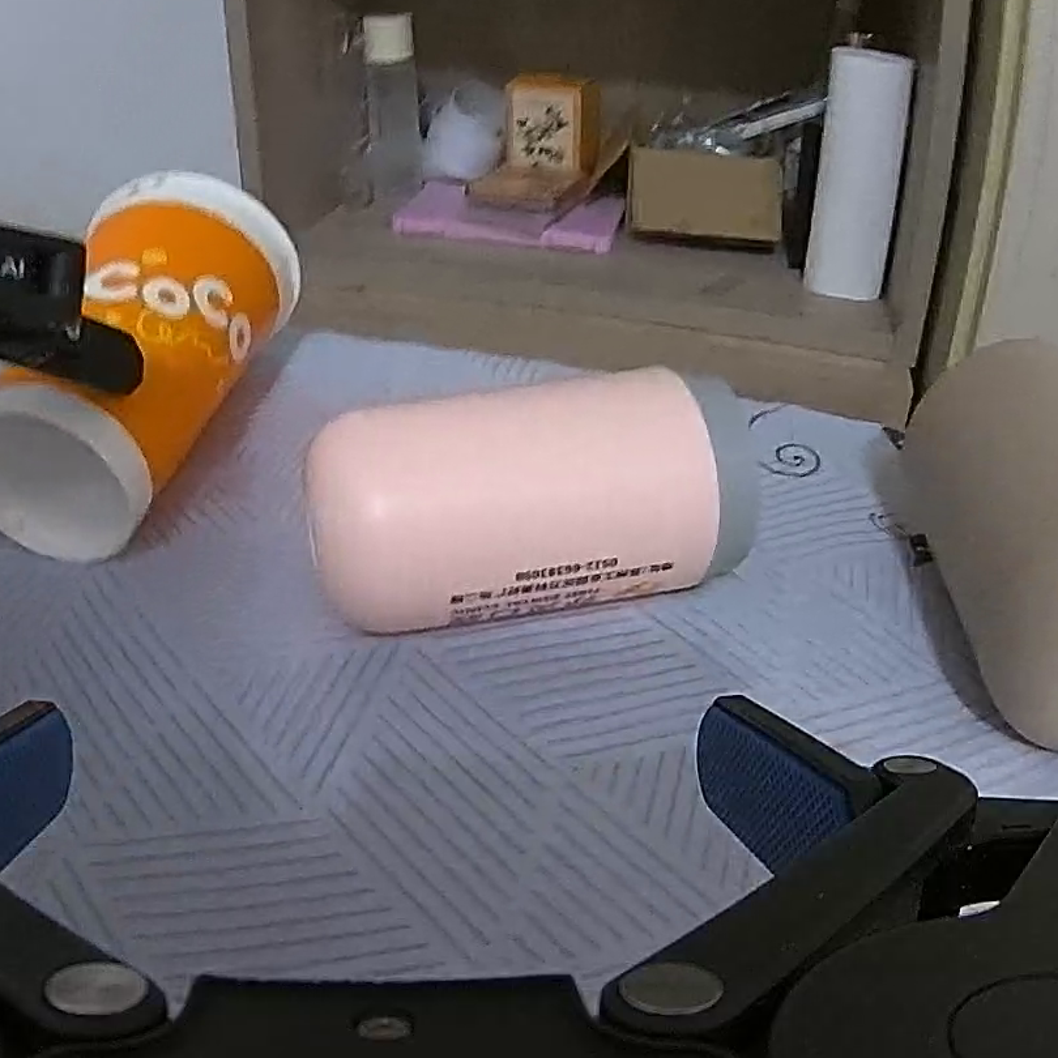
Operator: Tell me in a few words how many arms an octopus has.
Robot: Eight arms
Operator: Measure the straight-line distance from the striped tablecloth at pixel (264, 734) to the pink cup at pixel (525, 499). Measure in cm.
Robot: The striped tablecloth at pixel (264, 734) and the pink cup at pixel (525, 499) sit about 8.9 cm from each other.
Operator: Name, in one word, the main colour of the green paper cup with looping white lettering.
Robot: Orange
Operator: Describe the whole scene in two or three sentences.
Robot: A pink bottle-like container and a paper cup with white lettering lie on their sides on a pale cloth patterned with lines, with a rounded beige object at the right. Behind them is a wooden shelf holding small boxes, a tall white cylinder and other items. Black gripper parts with blue pads show along the bottom.
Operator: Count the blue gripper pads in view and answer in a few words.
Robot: Two blue pads
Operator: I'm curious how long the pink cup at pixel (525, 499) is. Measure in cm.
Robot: Physically, the pink cup at pixel (525, 499) is about 12.0 cm in length.
